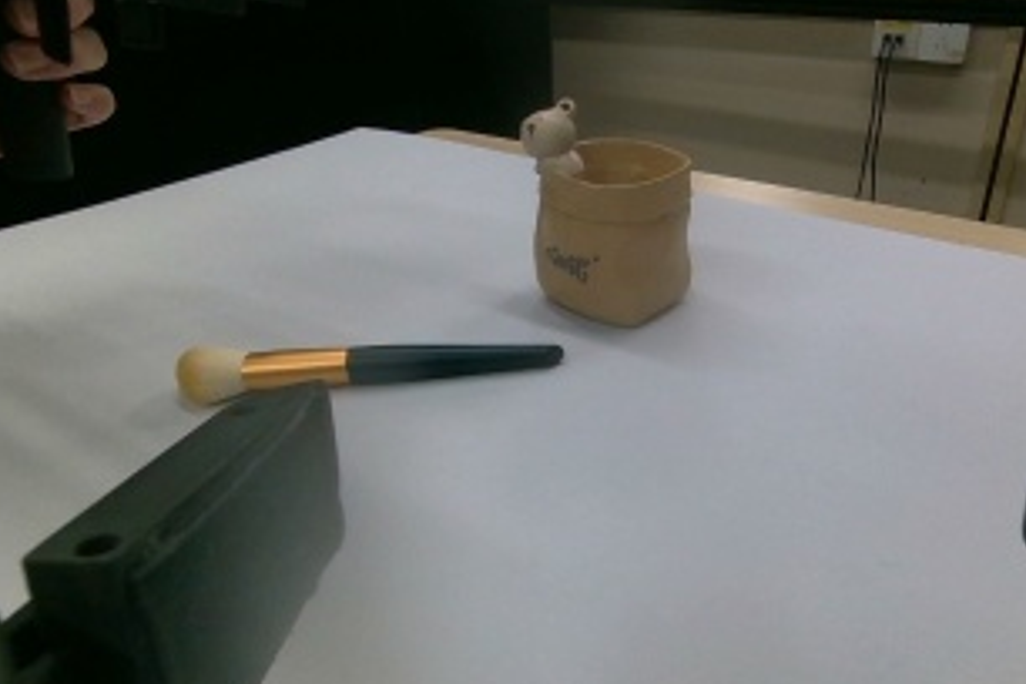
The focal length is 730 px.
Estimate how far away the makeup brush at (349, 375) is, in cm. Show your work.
True size: about 13.3 cm
Edges: (179, 375), (484, 375)
Size in the image = 484 - 179 = 305 px
Distance from the camera = focal length * true size / size in the image = 730 * 13.3 / 305 = 31.8 cm
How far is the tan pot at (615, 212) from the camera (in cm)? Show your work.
True size: about 7.5 cm
Edges: (538, 231), (685, 231)
Size in the image = 685 - 538 = 147 px
Distance from the camera = focal length * true size / size in the image = 730 * 7.5 / 147 = 37.2 cm
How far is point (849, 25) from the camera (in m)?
1.431
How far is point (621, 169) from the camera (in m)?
0.391
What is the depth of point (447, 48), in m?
1.267
